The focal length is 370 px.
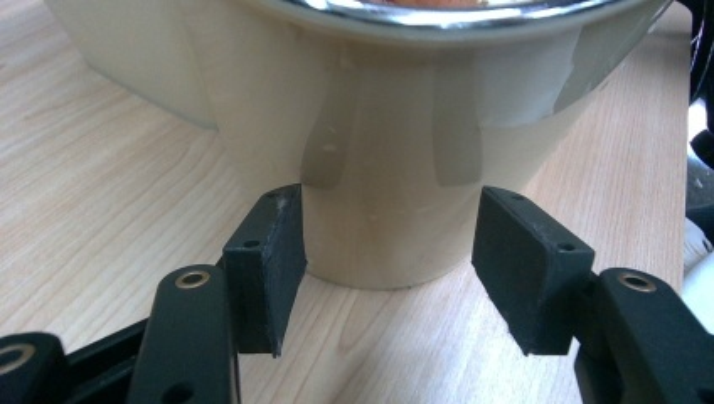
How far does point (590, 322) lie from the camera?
71mm

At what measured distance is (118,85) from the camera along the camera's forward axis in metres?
0.23

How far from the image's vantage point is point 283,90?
0.09m

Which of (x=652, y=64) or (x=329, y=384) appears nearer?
(x=329, y=384)

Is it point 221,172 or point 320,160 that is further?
point 221,172

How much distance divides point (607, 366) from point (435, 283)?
101mm

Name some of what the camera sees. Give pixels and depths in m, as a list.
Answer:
- cream bowl [388, 169]: 0.103 m

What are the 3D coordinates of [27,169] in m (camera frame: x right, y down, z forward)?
(-0.174, -0.018, 0.191)

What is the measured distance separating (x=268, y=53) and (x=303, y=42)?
1.2 cm

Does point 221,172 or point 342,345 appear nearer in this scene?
point 342,345

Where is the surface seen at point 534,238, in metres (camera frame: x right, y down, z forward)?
(0.038, 0.008, 0.078)

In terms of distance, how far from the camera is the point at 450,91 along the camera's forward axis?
0.08 metres

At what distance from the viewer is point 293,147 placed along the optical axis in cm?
9.1

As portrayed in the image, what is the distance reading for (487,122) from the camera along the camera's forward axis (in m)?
0.09

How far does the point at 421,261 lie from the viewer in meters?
0.15

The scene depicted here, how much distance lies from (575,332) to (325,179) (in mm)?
66

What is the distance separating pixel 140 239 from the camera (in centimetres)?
17.2

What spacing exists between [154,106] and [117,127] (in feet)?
0.08
